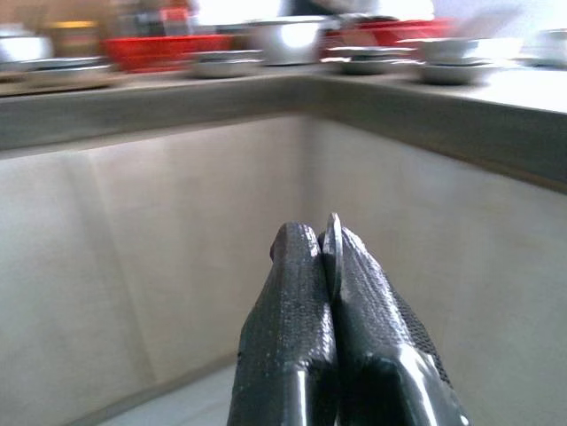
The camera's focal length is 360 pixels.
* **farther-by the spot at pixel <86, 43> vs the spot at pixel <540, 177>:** 21 inches
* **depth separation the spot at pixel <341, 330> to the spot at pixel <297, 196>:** 33 inches
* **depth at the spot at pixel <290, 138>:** 33 inches
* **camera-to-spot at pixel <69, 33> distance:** 37 inches
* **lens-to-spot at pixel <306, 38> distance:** 38 inches
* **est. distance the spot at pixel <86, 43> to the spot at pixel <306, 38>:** 23 inches
